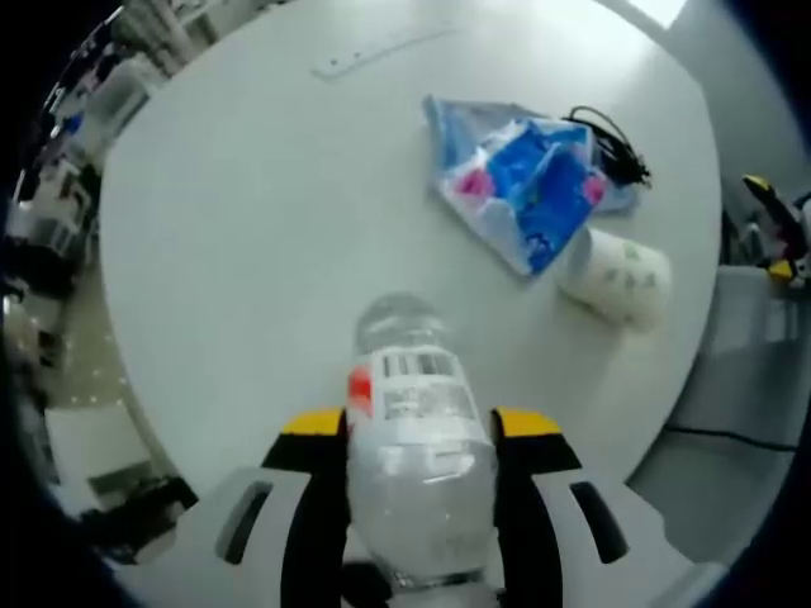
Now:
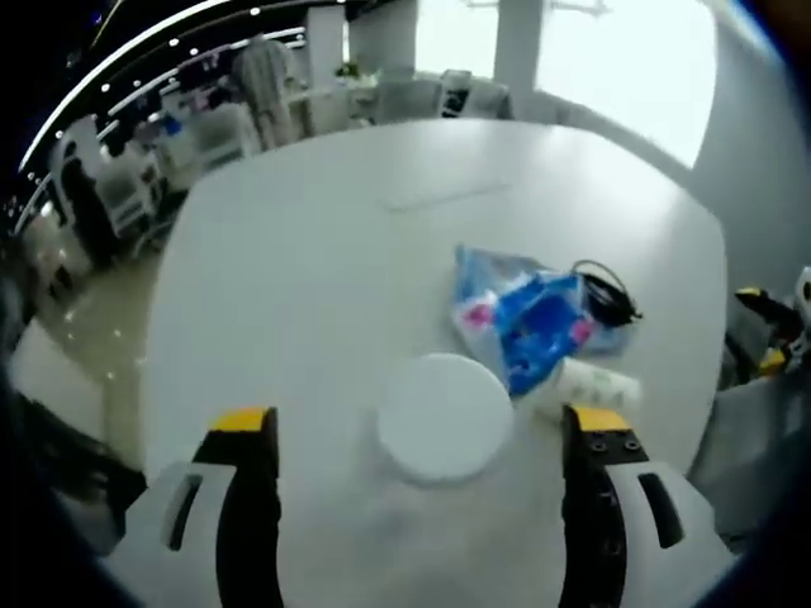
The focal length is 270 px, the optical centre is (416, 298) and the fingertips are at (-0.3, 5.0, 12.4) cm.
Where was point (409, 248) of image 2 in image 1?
[362, 116]
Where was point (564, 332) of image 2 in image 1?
[576, 194]
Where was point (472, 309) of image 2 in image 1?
[464, 177]
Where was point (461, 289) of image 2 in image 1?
[444, 152]
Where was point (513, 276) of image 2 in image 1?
[502, 127]
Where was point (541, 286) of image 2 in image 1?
[541, 139]
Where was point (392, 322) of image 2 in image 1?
[366, 214]
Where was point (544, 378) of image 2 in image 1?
[559, 251]
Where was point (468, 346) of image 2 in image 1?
[468, 223]
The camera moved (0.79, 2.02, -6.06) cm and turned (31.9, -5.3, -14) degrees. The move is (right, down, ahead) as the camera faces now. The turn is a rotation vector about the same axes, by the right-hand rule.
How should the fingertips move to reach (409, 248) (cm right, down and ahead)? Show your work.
Same point in image 1: (362, 116)
Lens distortion: too large to triangulate
Depth by eye: about 35.7 cm
Right of the camera = (x - centre x) * depth / focal length = (409 - 416) * 35.7 / 270 = -0.9 cm
Down from the camera = (y - centre y) * depth / focal length = (248 - 298) * 35.7 / 270 = -6.6 cm
Offset = (right, down, depth) - fingertips = (-0.9, -6.6, 35.7) - (-0.3, 5.0, 12.4) = (-0.6, -11.6, 23.3) cm
Between the fingers? no
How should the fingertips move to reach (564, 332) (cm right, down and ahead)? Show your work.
Same point in image 1: (576, 194)
Lens distortion: too large to triangulate
Depth by eye: about 24.4 cm
Right of the camera: about 15.1 cm
Down from the camera: about 3.5 cm
Offset = (right, down, depth) - fingertips = (15.1, 3.5, 24.4) - (-0.3, 5.0, 12.4) = (15.4, -1.5, 12.0) cm
Between the fingers? no
